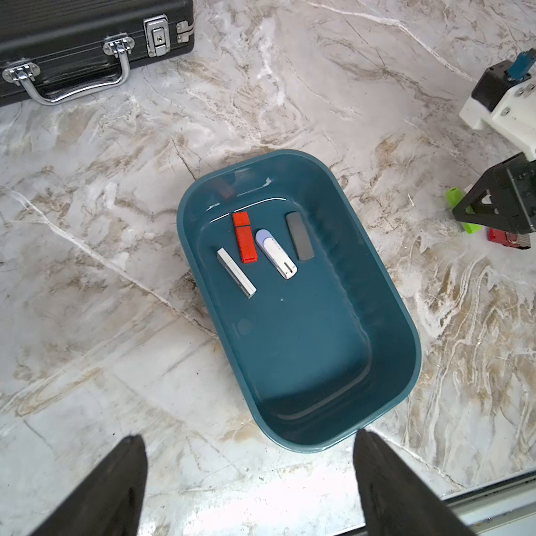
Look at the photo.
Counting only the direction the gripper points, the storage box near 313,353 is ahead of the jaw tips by 18.0 cm.
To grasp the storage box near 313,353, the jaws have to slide right.
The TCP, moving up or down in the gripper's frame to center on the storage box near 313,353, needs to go 11.9 cm down.
